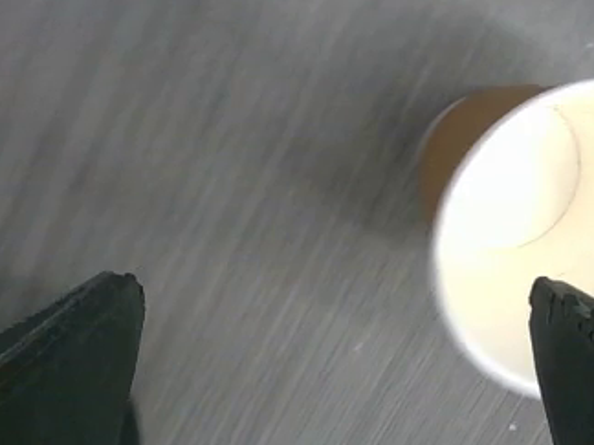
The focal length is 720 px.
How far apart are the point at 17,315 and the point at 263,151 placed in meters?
0.111

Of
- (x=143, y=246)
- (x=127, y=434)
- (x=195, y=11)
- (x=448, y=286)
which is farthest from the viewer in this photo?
(x=127, y=434)

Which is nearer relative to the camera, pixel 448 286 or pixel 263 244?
pixel 448 286

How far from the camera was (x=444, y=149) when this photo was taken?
234mm

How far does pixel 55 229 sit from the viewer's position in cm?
26.9

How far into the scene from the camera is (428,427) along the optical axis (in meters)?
0.301

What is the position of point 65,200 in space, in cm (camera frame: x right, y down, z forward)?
(-8.3, -0.8, 26.6)

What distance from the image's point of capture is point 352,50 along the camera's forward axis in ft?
0.832

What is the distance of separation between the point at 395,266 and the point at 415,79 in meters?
0.072

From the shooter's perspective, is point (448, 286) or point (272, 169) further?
point (272, 169)

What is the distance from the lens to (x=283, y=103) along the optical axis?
0.258 metres

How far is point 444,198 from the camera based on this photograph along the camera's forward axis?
181mm

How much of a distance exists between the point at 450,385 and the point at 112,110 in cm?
17.1

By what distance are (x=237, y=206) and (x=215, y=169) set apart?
0.052 ft

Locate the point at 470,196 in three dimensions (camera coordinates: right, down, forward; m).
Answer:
(0.066, -0.010, 0.268)

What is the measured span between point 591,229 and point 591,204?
0.034 ft

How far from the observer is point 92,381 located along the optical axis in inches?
4.84

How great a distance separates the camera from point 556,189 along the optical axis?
10.56 inches

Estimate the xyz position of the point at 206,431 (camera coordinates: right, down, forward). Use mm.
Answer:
(-36, 84, 297)

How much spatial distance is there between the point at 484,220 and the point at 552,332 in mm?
145

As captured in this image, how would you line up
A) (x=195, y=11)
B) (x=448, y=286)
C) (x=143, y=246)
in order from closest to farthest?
(x=448, y=286)
(x=195, y=11)
(x=143, y=246)

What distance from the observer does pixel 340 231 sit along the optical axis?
0.273 metres

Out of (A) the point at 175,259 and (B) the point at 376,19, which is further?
(A) the point at 175,259
